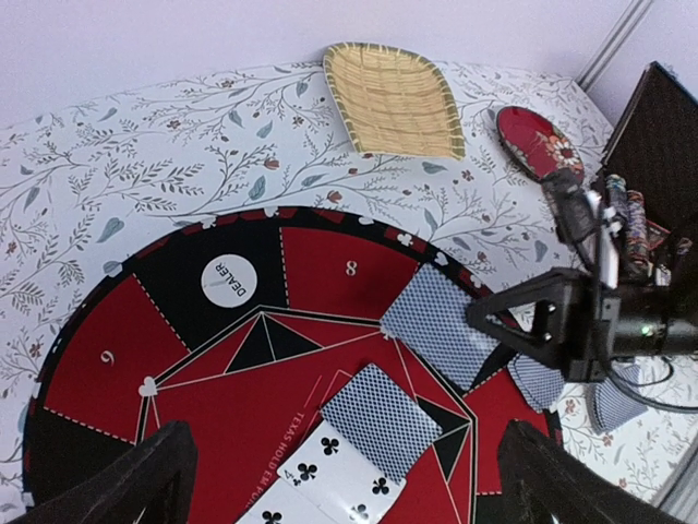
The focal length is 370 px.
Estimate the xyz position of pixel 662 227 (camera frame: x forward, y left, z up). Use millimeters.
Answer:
(466, -530, 50)

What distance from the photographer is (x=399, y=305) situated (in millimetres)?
279

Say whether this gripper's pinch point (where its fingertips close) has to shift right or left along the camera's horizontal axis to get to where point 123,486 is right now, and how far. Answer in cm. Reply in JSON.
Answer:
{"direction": "left", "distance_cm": 4.7}

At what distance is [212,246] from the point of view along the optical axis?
0.311m

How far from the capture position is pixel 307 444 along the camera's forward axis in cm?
24.8

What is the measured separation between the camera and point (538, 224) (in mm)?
416

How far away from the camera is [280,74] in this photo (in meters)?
0.438

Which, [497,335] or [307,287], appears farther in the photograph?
[307,287]

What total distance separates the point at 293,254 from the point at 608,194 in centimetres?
44.8

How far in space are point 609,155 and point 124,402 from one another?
673mm

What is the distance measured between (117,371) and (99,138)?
10.28 inches

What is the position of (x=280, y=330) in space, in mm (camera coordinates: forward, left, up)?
(292, 53, -58)

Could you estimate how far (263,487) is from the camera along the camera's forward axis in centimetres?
23.3

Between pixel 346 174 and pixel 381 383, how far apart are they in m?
0.214

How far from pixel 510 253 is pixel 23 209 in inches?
20.81

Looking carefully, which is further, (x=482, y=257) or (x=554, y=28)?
(x=554, y=28)

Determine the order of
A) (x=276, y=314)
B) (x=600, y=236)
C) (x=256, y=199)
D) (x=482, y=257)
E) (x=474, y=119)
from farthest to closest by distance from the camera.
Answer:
(x=474, y=119), (x=482, y=257), (x=256, y=199), (x=276, y=314), (x=600, y=236)

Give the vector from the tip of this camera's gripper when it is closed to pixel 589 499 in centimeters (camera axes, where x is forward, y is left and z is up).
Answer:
(-4.3, -4.7, 0.5)

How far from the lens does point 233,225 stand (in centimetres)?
32.5

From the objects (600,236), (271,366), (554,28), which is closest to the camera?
(600,236)

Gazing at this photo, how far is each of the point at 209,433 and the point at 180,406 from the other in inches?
1.20

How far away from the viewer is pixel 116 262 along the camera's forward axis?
287 mm

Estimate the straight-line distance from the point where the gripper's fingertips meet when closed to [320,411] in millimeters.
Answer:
189

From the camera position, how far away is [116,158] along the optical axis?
0.333 metres

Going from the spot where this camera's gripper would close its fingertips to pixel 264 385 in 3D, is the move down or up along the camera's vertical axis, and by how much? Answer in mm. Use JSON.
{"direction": "down", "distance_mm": 47}

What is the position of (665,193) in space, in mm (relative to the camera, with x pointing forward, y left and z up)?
(455, -532, 106)

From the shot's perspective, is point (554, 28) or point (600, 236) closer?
point (600, 236)
